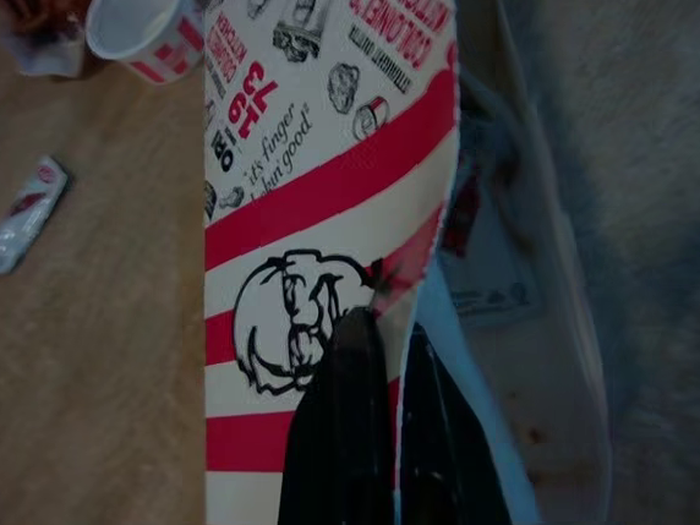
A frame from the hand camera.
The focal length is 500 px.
Seen from the camera, of the surface at 125,507 and the surface at 271,361 the further one is the surface at 125,507.
Of the surface at 645,94 and the surface at 165,367, the more remote from the camera is the surface at 165,367.
The surface at 192,373 is at a depth of 249 mm.
The camera sees the surface at 607,214 at a depth of 198 mm.
The distance between the lens and the surface at 251,381 is 147 mm.
The Euclidean distance from the surface at 165,367 to the surface at 125,507 measures 70 mm.
